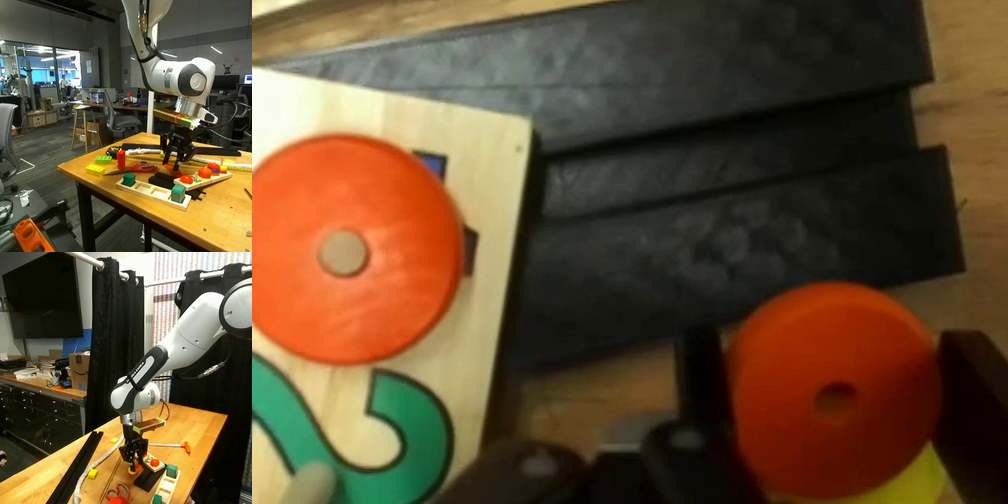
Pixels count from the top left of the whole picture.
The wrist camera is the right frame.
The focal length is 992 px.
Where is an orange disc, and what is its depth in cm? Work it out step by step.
Position in the image: (833, 346)
Edge pixels: (822, 285), (848, 495)
Apparent span = sqrt((848 - 822)^2 + (495 - 285)^2) = 212 px
Physical span ≈ 3.5 cm
Distance from the camera = focal length * physical span / apparent span = 992 * 3.5 / 212 = 16.4 cm
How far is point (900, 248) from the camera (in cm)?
19.3
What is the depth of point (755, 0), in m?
0.18
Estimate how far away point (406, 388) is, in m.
0.17
